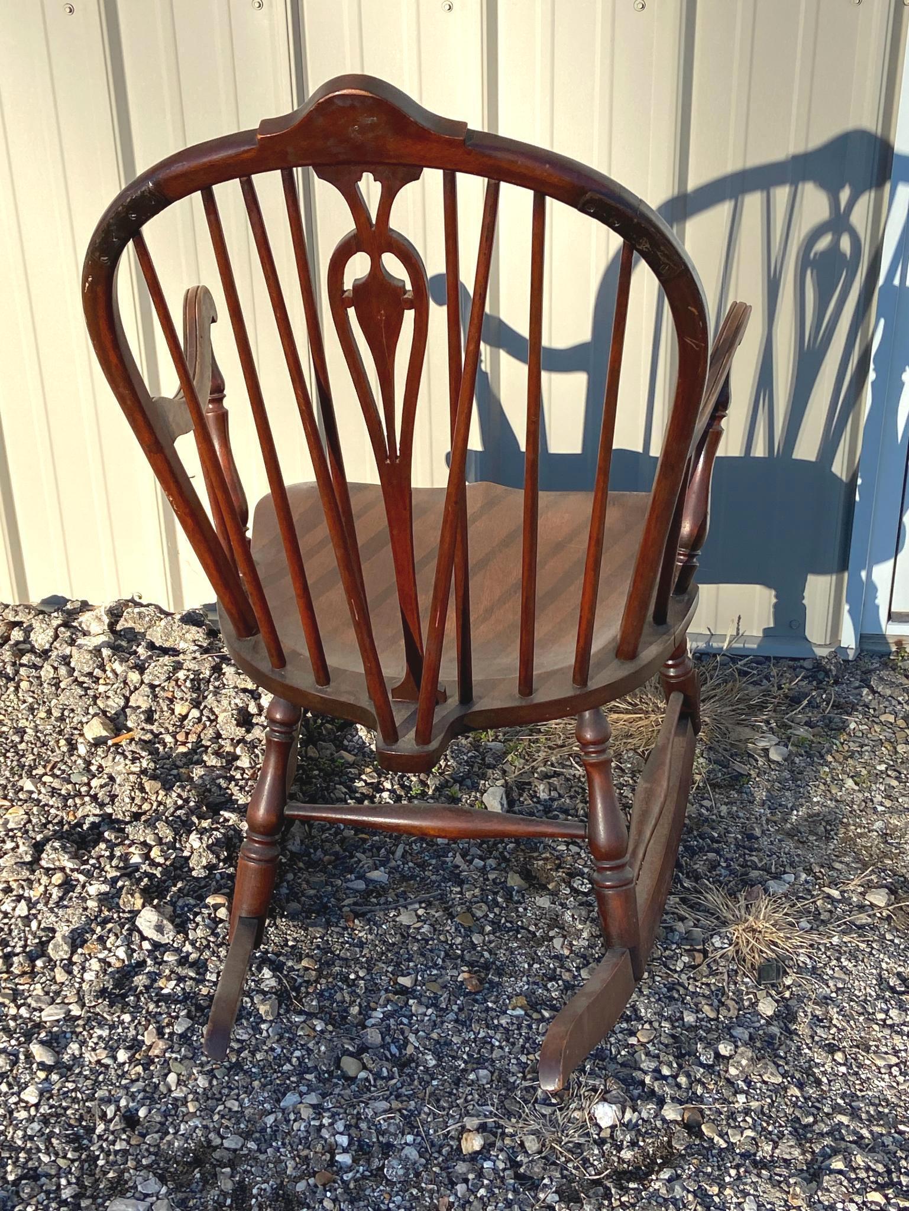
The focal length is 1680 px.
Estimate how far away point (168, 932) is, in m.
2.174
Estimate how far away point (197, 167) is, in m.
1.509
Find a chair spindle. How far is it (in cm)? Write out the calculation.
Position in the image: (458, 476)
Endpoints: (420, 743), (492, 181)
Span in the image = sqrt((492 - 420)**2 + (743 - 181)**2) = 567 px
Actual span ~ 54.7 cm
Distance = focal length * actual span / span in the image = 1680 * 54.7 / 567 = 162.1 cm
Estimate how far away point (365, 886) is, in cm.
230.5
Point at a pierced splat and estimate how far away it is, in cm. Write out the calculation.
Position in the image: (381, 343)
Endpoints: (370, 168), (413, 699)
Span in the image = sqrt((413 - 370)**2 + (699 - 168)**2) = 533 px
Actual span ~ 49.3 cm
Distance = focal length * actual span / span in the image = 1680 * 49.3 / 533 = 155.4 cm
